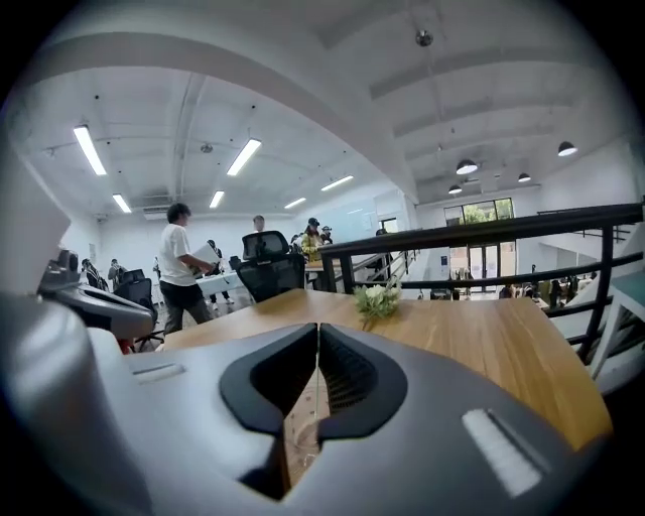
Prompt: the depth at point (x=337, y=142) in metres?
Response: 3.58

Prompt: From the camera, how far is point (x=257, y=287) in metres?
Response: 1.09

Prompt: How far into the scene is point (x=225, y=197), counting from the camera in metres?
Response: 5.27

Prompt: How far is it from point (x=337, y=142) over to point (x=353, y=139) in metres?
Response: 2.54

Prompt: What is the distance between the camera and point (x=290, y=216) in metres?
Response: 7.21

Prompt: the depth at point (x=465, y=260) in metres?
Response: 5.41

